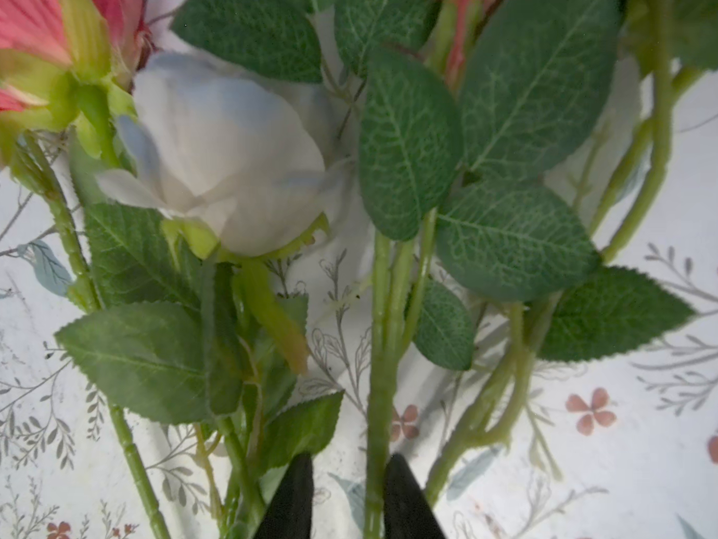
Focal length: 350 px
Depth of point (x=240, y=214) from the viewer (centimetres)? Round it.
I'd say 9 centimetres.
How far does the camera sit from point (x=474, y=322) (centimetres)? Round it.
Roughly 12 centimetres from the viewpoint.
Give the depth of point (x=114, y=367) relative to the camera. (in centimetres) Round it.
10 centimetres, roughly.
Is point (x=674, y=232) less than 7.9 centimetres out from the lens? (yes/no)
No
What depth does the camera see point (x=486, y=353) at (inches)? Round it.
It's 5 inches away.
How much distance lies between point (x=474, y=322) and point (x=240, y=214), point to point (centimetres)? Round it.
That's roughly 8 centimetres.
